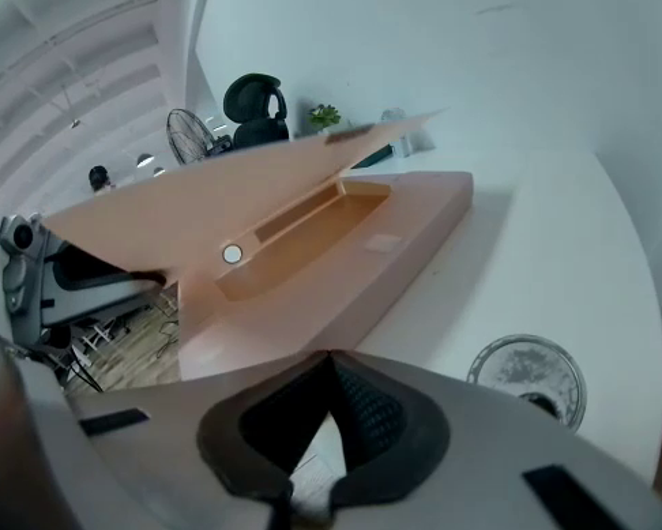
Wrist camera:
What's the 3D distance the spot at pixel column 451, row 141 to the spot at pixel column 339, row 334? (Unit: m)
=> approx. 0.544 metres
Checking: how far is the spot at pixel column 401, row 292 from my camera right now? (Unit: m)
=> approx. 0.152 metres
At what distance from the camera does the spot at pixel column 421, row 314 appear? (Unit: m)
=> approx. 0.138 metres
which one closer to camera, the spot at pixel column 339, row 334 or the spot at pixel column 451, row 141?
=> the spot at pixel column 339, row 334
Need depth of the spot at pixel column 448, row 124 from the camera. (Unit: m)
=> approx. 0.395 metres
